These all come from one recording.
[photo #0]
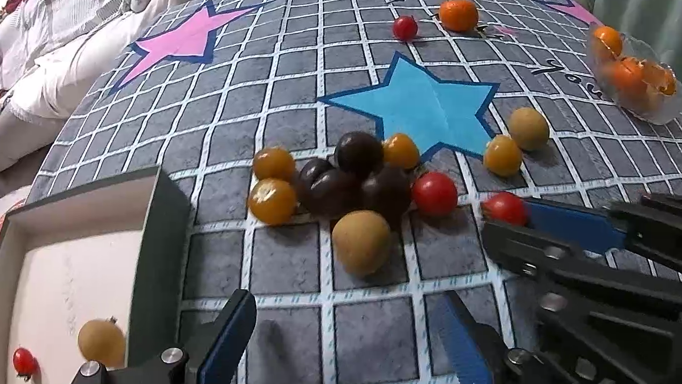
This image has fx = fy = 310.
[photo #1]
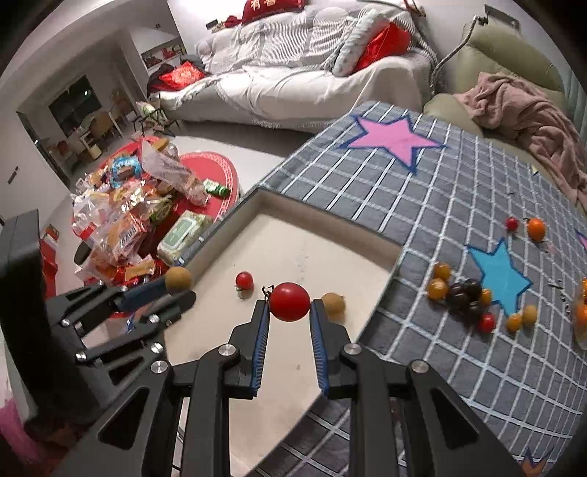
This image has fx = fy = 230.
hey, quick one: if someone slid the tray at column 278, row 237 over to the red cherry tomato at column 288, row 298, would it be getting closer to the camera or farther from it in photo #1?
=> closer
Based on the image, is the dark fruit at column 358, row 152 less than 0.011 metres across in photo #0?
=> nope
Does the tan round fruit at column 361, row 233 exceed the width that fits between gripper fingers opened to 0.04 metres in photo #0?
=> nope
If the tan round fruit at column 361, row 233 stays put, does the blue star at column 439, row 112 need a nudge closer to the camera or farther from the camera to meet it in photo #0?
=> closer
